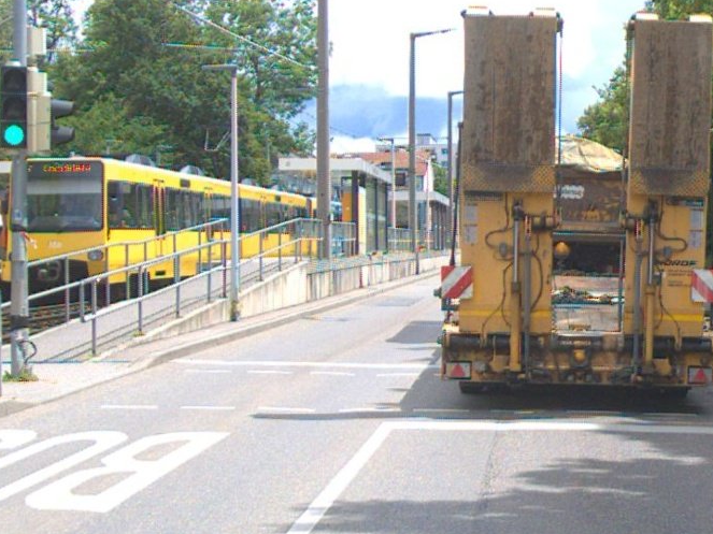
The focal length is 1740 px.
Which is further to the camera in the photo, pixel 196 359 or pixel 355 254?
pixel 355 254

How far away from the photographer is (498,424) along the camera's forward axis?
47.2 ft

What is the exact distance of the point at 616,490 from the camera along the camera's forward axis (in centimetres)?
1059

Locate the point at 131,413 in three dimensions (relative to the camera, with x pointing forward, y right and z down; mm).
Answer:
(15465, -1925, 1203)

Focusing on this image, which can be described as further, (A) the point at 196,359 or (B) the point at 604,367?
(A) the point at 196,359

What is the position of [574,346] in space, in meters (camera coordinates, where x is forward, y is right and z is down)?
(15.42, 1.95, 0.68)

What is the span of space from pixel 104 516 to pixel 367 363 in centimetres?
1167

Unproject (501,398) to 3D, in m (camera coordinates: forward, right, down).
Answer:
(16.75, 1.39, 1.21)

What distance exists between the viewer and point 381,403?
1643cm

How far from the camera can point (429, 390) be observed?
694 inches

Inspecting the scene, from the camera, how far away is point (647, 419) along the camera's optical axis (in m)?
15.0

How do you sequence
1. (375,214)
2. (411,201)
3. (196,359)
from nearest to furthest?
(196,359), (375,214), (411,201)

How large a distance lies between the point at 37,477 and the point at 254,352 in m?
11.8

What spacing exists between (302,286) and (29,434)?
23798mm

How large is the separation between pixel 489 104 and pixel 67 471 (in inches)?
207

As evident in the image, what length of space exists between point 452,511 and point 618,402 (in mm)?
6865

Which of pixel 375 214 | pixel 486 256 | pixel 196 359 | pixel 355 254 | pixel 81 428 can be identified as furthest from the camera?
pixel 375 214

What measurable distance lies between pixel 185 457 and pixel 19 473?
4.17 feet

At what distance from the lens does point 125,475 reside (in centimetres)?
1142

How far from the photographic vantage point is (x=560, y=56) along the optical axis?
15.0 meters

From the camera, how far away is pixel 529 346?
15174mm

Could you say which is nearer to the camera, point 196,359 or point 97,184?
point 196,359

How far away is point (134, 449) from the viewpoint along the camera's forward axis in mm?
12826
